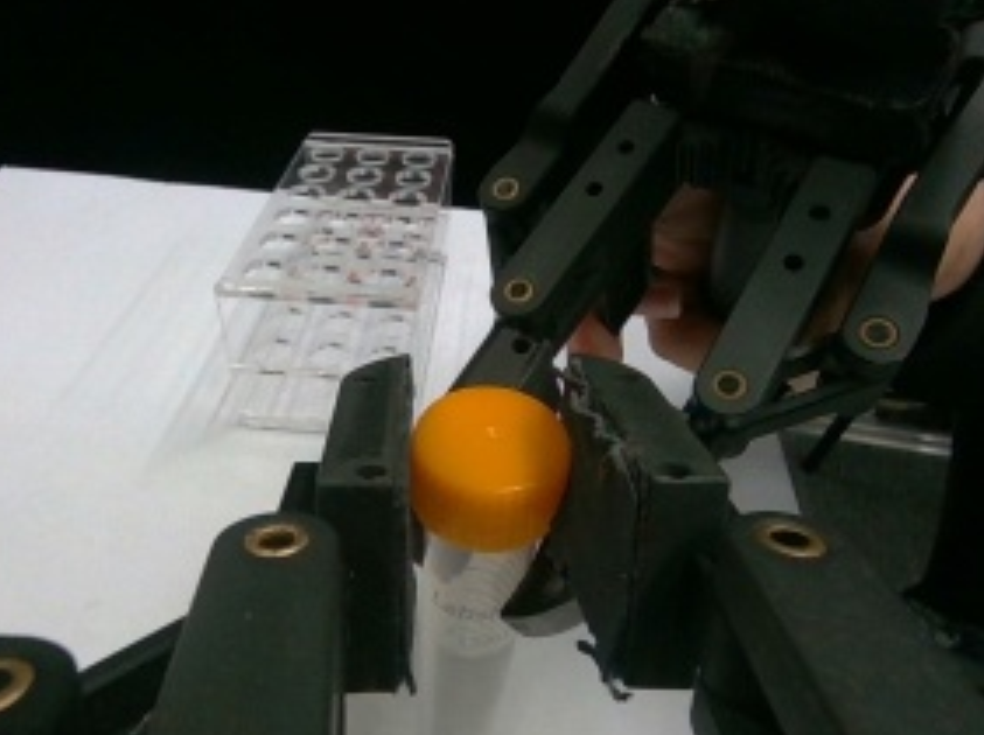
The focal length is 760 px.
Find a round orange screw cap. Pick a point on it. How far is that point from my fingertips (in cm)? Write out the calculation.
Where the fingertips would meet: pixel (481, 447), depth ≈ 11.4 cm
Round orange screw cap: pixel (492, 446), depth ≈ 10.0 cm
Ahead = object depth - fingertip depth = 10.0 - 11.4 = -1.4 cm
Right of the fingertips ≈ 0.0 cm
Down from the fingertips ≈ -0.1 cm
Total distance = sqrt(ahead^2 + right^2 + down^2) = sqrt((-1.4)^2 + 0.0^2 + (-0.1)^2) = 1.4 cm
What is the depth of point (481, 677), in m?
0.135
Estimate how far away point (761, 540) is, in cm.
6.9
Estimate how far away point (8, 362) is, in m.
0.369
